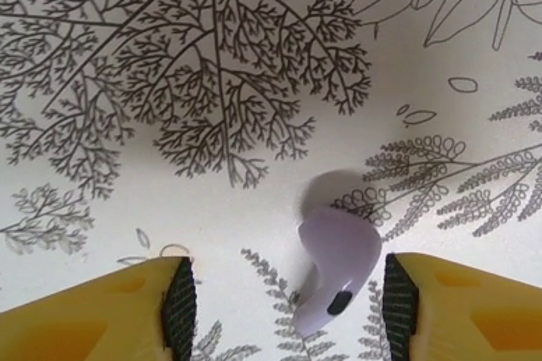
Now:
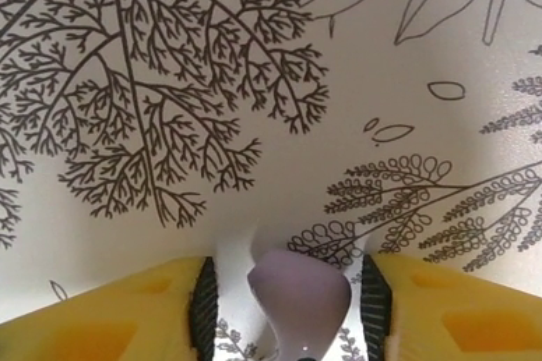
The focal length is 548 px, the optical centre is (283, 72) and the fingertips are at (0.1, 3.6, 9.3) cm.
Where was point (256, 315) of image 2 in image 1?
[303, 263]
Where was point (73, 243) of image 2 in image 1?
[159, 197]
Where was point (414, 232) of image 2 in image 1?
[433, 200]
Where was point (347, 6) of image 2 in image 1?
[388, 16]
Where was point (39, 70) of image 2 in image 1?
[148, 56]
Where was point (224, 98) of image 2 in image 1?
[289, 83]
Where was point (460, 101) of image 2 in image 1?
[473, 93]
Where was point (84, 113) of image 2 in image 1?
[179, 91]
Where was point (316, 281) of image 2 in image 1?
[353, 236]
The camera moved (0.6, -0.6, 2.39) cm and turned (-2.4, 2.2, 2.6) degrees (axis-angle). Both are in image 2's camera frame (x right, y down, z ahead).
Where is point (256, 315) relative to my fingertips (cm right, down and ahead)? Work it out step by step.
In image 1: (303, 263)
Lens distortion: small
Without the rotation = (303, 263) rotated by (2.4, -2.2, -2.6) degrees = (290, 237)
Shift in y = 237 - 315 = -78 px
Pixels from centre = 237 - 72 = 165 px
Depth = (focal length * move down - pixels from centre * move ahead) / shift = (548 * (-0.6) - 165 * 2.39) / (-78) = (-328.8 - 394.35) / (-78) = -723.15 / (-78) = 9.3 cm
Right of the camera = (x - centre x) * depth / focal length = (256 - 283) * 9.3 / 548 = -0.5 cm
Down from the camera = (y - centre y) * depth / focal length = (315 - 72) * 9.3 / 548 = 4.1 cm
From the fingertips = (right, down, depth) - fingertips = (-0.5, 4.1, 9.3) - (0.1, 3.6, 9.3) = (-0.6, 0.5, 0.0) cm
Between the fingers? yes
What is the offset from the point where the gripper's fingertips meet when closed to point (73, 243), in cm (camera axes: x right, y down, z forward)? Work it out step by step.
In image 1: (159, 197)
Lens distortion: small
Without the rotation = (159, 197) rotated by (2.4, -2.2, -2.6) degrees = (143, 180)
Shift in x = 143 - 73 = 70 px
Pixels from centre = 143 - 283 = -140 px
Depth = (focal length * move right - pixels from centre * move ahead) / shift = (548 * 0.6 - (-140) * 2.39) / 70 = (328.8 - (-334.6)) / 70 = 663.4 / 70 = 9.5 cm
Right of the camera = (x - centre x) * depth / focal length = (73 - 283) * 9.5 / 548 = -3.6 cm
Down from the camera = (y - centre y) * depth / focal length = (243 - 72) * 9.5 / 548 = 3.0 cm
From the fingertips = (right, down, depth) - fingertips = (-3.6, 3.0, 9.5) - (0.1, 3.6, 9.3) = (-3.7, -0.6, 0.2) cm
Between the fingers? maybe
